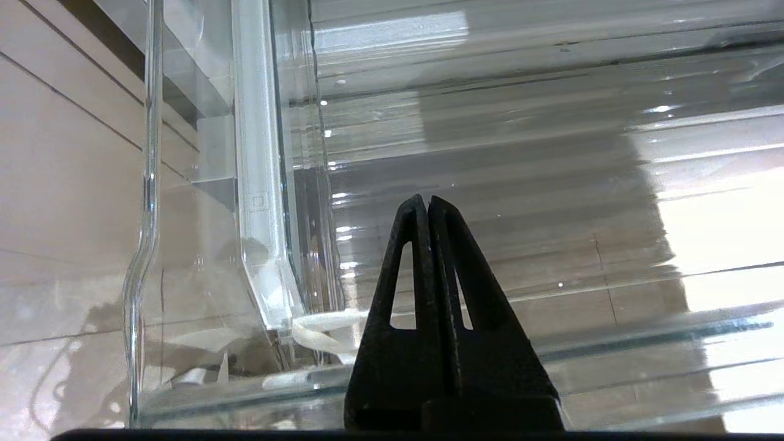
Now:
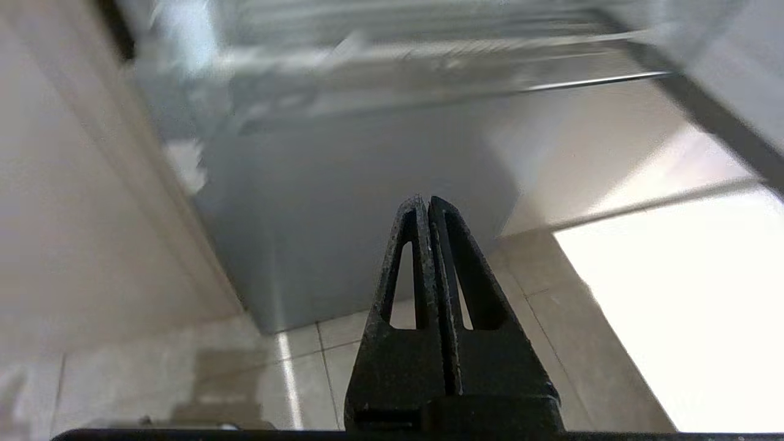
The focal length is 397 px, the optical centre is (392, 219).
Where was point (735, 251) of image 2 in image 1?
out of view
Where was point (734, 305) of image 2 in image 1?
out of view
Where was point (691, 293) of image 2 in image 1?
out of view
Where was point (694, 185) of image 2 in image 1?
out of view
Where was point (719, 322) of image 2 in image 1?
out of view
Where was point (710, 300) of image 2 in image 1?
out of view
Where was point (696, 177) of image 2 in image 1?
out of view
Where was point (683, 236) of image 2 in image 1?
out of view
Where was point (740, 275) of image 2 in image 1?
out of view
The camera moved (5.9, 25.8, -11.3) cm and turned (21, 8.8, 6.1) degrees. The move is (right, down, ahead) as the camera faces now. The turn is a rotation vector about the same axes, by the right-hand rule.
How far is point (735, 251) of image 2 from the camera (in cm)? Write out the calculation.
Match in image 1: out of view, so can't triangulate
Depth ≈ 126.6 cm
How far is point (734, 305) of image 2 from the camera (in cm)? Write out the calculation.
Match in image 1: out of view, so can't triangulate
Depth ≈ 115.4 cm
